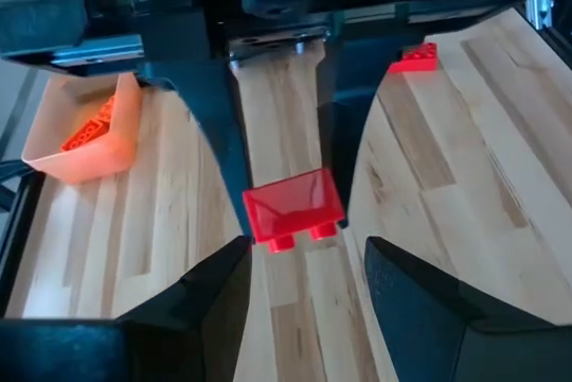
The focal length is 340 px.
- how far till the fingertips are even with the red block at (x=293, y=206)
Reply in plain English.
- Measured along the approach axis, the fingertips are short of the red block at (x=293, y=206) by 1.1 centimeters.
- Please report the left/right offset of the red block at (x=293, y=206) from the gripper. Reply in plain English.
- The lateral offset of the red block at (x=293, y=206) from the gripper fingertips is 0.6 centimeters to the left.
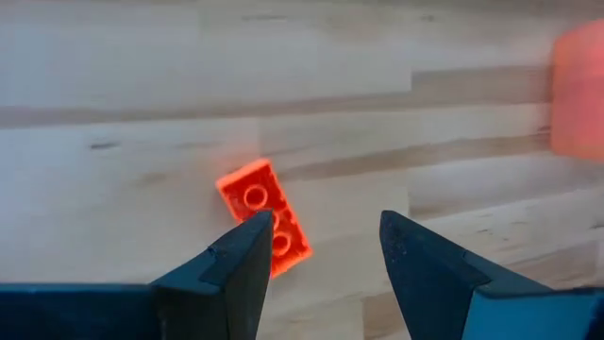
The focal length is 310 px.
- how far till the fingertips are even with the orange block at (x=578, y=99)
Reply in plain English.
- Measured along the approach axis, the fingertips are short of the orange block at (x=578, y=99) by 17.4 centimeters.
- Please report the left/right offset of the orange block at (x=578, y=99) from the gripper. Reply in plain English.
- The lateral offset of the orange block at (x=578, y=99) from the gripper fingertips is 22.8 centimeters to the right.
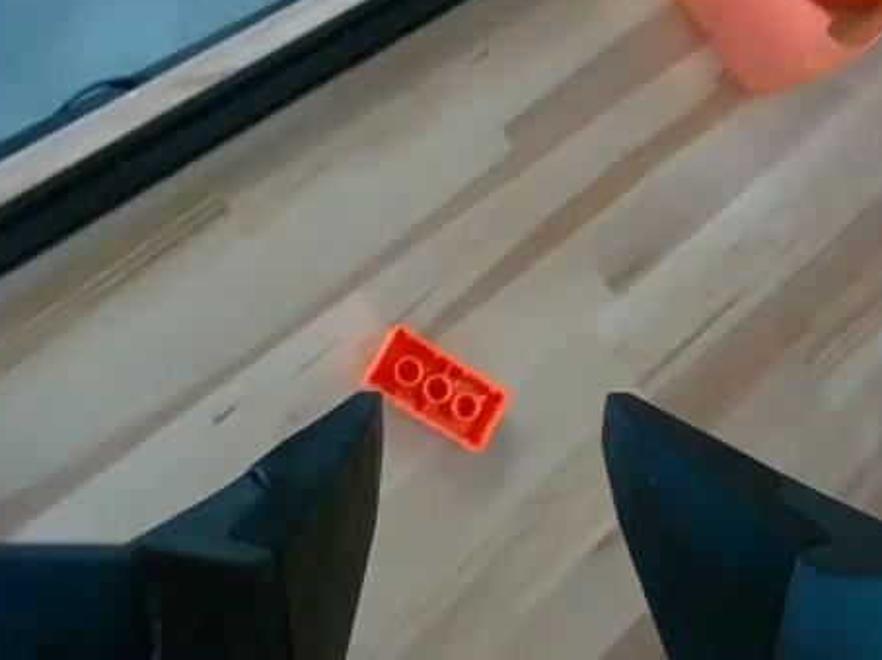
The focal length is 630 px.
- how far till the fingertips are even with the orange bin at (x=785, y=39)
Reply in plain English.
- Measured along the approach axis, the fingertips are short of the orange bin by 29.4 centimeters.
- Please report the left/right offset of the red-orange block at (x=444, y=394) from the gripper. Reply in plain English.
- The lateral offset of the red-orange block at (x=444, y=394) from the gripper fingertips is 1.1 centimeters to the left.
